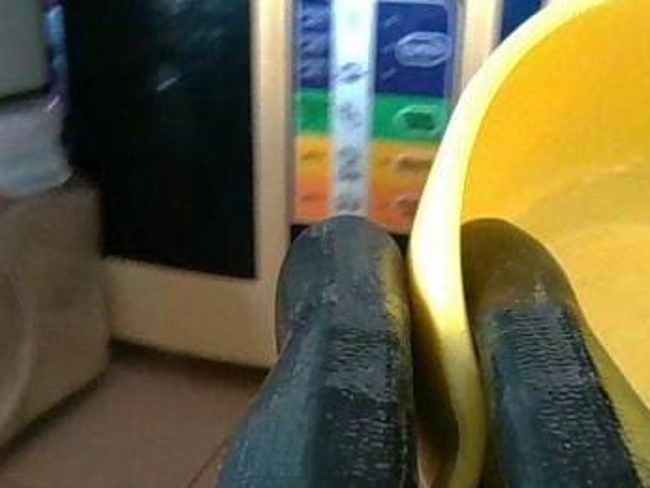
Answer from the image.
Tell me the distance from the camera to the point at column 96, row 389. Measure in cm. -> roughly 38.7 centimetres
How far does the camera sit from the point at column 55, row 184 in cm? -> roughly 32.0 centimetres
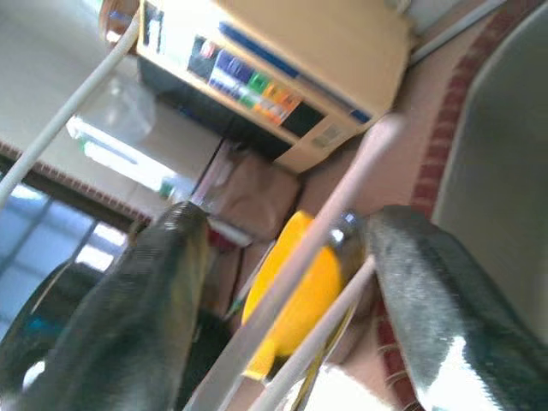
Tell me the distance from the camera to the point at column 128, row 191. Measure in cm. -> roughly 88.3 centimetres
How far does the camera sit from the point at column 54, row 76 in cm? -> roughly 89.1 centimetres
